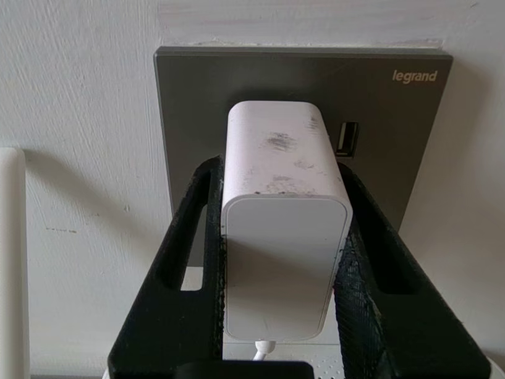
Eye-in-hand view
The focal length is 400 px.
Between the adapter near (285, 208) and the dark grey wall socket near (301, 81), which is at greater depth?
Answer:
For the adapter near (285, 208) versus the dark grey wall socket near (301, 81), the deeper object is the dark grey wall socket.
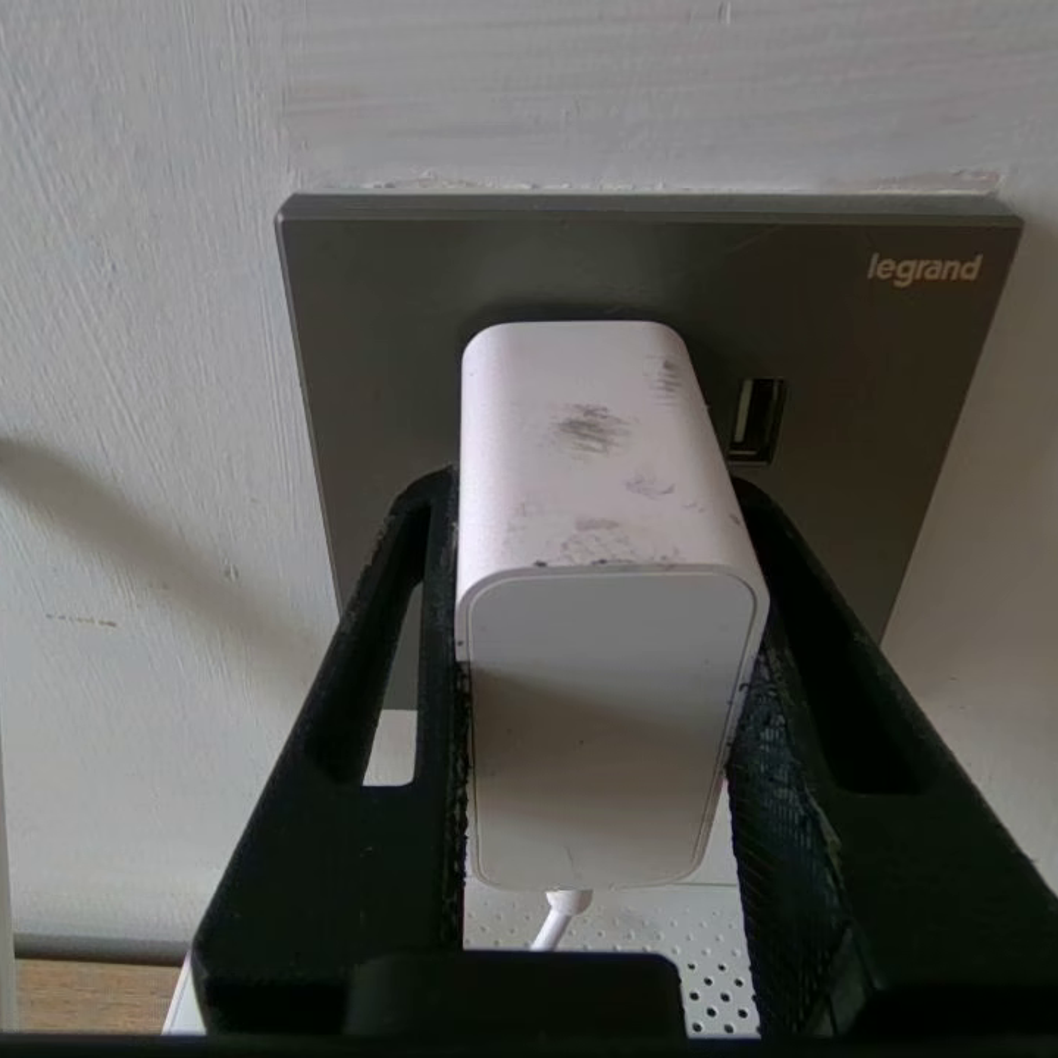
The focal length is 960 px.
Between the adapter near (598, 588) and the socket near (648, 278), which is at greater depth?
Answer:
For the adapter near (598, 588) versus the socket near (648, 278), the deeper object is the socket.
